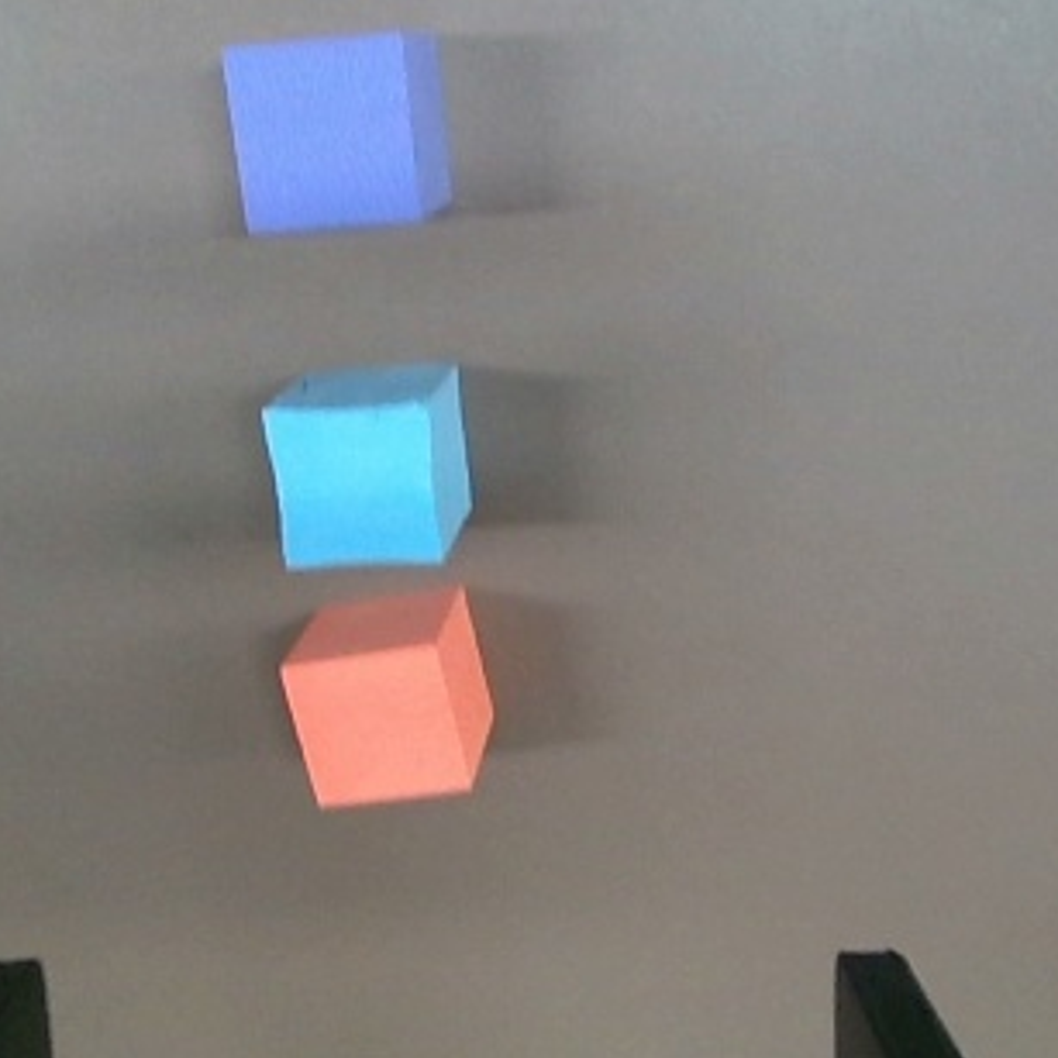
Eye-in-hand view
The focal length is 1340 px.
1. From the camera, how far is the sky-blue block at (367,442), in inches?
18.3 inches
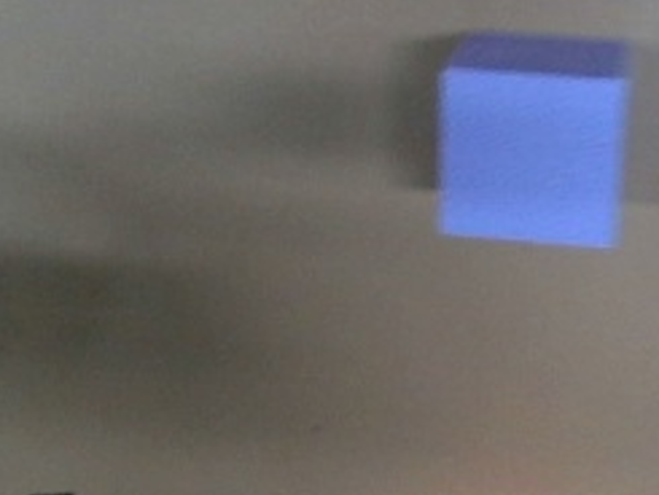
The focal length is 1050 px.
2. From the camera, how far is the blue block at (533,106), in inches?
13.4 inches
